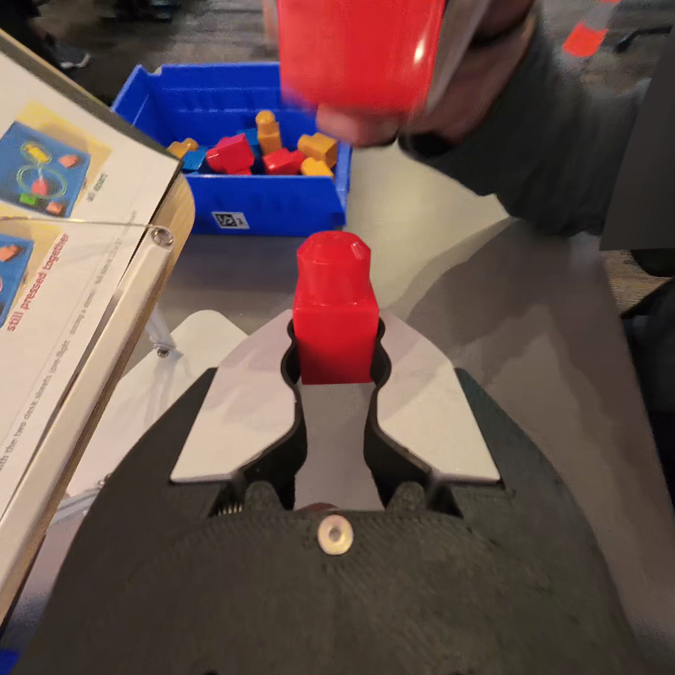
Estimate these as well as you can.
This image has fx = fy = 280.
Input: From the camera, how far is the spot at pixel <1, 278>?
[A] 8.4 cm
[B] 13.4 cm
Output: B
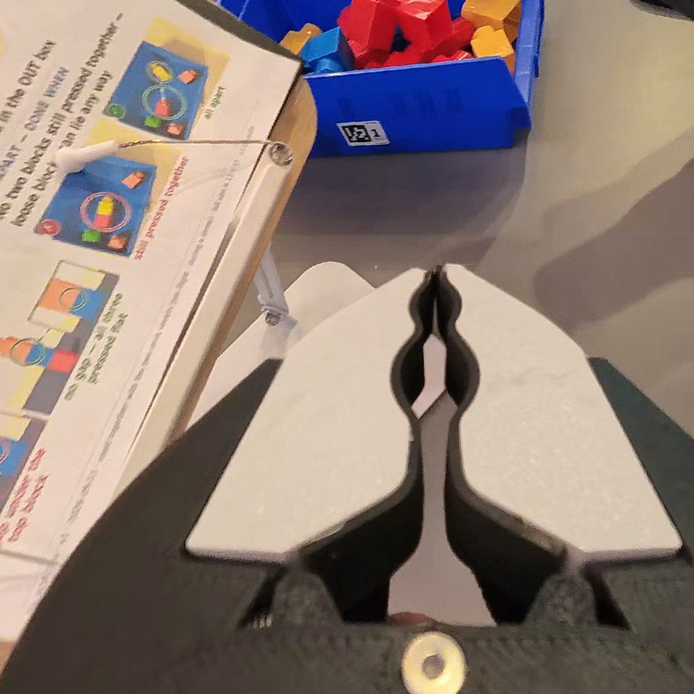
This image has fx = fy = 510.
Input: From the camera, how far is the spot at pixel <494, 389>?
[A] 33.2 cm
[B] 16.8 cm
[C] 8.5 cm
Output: C
